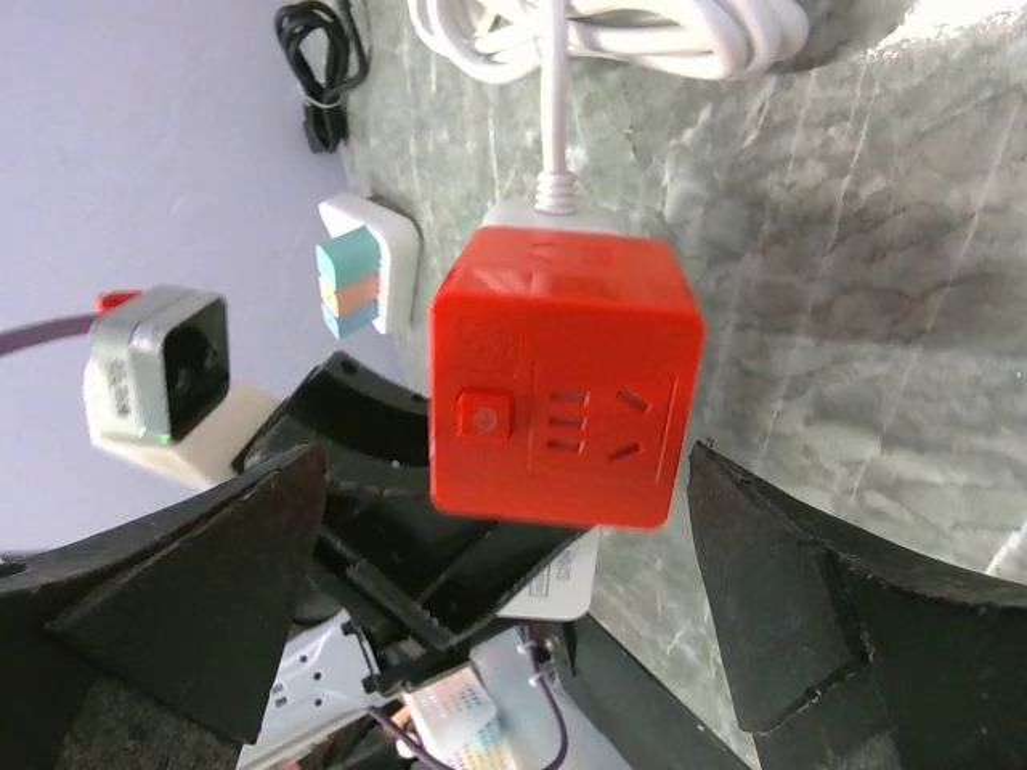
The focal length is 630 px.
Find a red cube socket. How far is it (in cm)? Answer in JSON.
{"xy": [565, 336], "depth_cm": 13.4}
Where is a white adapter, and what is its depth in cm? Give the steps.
Position in the image: (347, 212)
Edge pixels: (355, 195), (411, 310)
Size in the image = sqrt((411 - 355)^2 + (310 - 195)^2) = 128 px
Actual size: about 11.4 cm
Distance = focal length * actual size / size in the image = 630 * 11.4 / 128 = 56.1 cm
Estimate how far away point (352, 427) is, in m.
0.251
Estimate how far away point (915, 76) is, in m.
0.144
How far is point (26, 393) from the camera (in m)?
0.638
